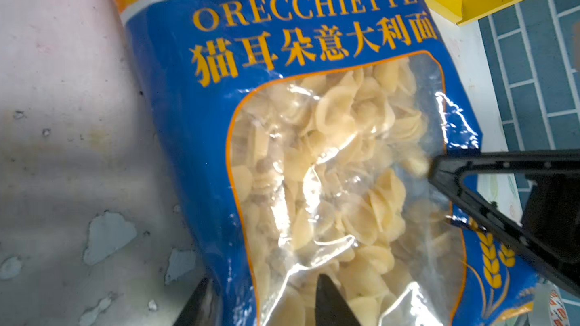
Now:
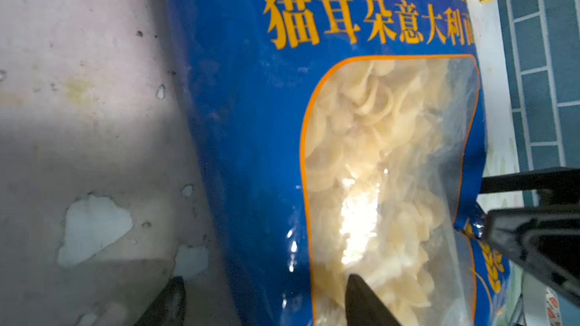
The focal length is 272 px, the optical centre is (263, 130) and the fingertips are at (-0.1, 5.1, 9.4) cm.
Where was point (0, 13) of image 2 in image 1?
[47, 91]
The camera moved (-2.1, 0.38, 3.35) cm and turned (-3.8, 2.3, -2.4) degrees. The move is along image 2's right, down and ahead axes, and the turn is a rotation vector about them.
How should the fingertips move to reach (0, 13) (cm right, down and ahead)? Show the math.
Match in image 1: (47, 91)
Lens distortion: small
Corrected for the turn = (47, 91) rotated by (3.8, -2.3, 2.4) degrees = (28, 61)
Shift in y = 61 - 13 = 48 px
Pixels from centre = 61 - 130 = -69 px
Depth = (focal length * move down - pixels from centre * move ahead) / shift = (272 * 0.38 - (-69) * 3.35) / 48 = (103.36 - (-231.15)) / 48 = 334.51 / 48 = 7.0 cm
Right of the camera: about -6.7 cm
Down from the camera: about -2.8 cm
From the fingertips = (right, down, depth) - fingertips = (-6.7, -2.8, 7.0) - (-0.1, 5.1, 9.4) = (-6.6, -7.9, -2.4) cm
Between the fingers? no
